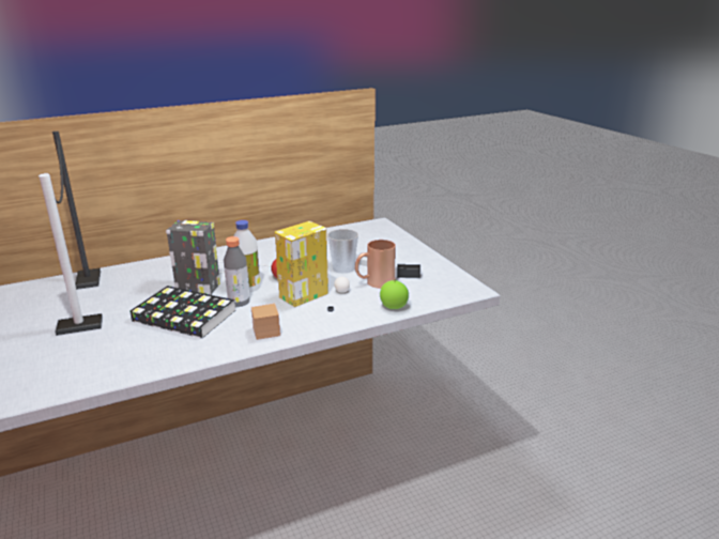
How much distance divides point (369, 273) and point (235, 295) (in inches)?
13.33

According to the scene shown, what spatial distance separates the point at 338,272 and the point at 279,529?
2.469 feet

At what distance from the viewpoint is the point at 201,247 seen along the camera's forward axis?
1427 mm

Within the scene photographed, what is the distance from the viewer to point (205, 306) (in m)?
1.369

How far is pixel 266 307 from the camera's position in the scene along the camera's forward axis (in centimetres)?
131.3

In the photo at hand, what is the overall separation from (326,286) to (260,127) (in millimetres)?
598

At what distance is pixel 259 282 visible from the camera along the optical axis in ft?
4.949

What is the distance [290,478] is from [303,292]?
2.426ft

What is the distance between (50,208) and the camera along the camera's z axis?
1.209 metres

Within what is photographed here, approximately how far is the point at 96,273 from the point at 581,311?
2.130m

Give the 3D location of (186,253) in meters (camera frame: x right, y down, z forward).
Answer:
(-0.423, -0.038, 1.441)

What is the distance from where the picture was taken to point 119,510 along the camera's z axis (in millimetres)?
1732

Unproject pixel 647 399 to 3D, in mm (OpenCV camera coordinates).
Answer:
(1046, 473, 2220)

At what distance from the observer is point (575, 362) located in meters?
2.434

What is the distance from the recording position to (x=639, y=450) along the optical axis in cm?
197.9

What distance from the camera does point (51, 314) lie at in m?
1.392

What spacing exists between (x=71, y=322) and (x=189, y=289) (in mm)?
284

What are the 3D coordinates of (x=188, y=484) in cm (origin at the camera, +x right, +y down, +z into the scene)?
(-52.9, 66.6, 182.5)

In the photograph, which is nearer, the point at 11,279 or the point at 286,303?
the point at 286,303

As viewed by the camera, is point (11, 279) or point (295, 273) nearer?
point (295, 273)
